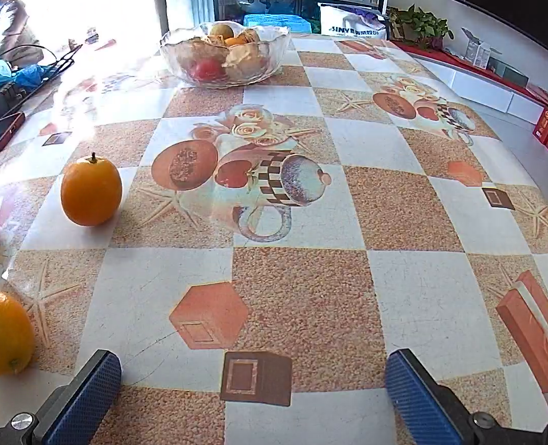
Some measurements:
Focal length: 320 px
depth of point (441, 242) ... 15 centimetres
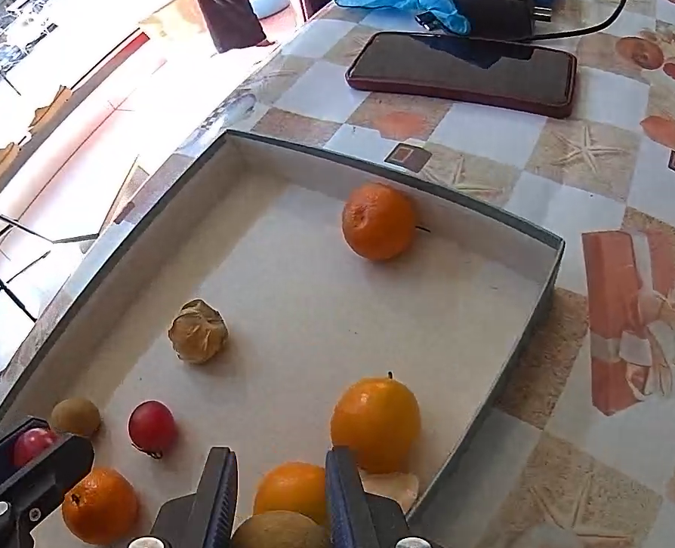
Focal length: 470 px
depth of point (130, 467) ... 20 centimetres
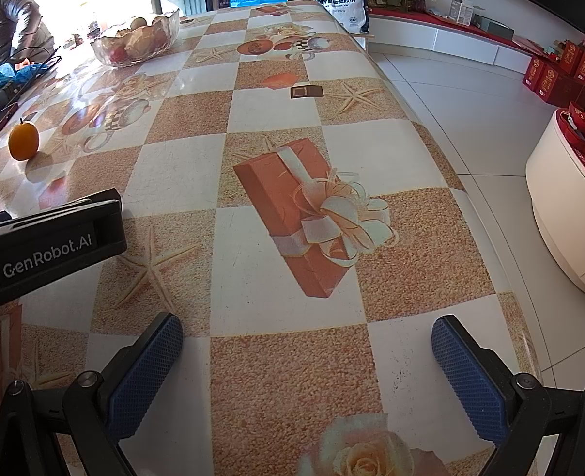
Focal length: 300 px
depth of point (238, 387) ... 10 centimetres
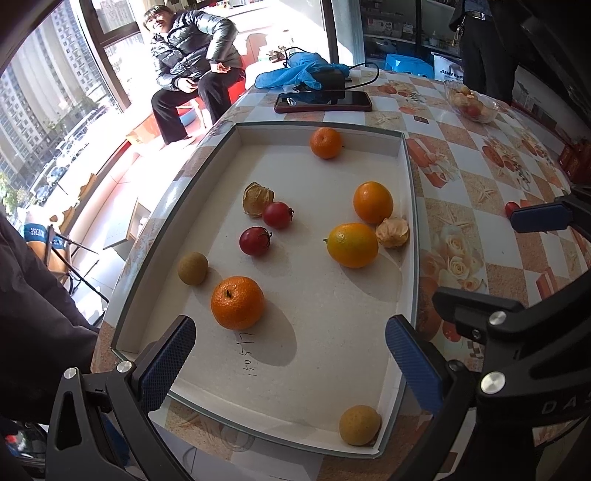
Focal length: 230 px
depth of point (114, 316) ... 18 centimetres
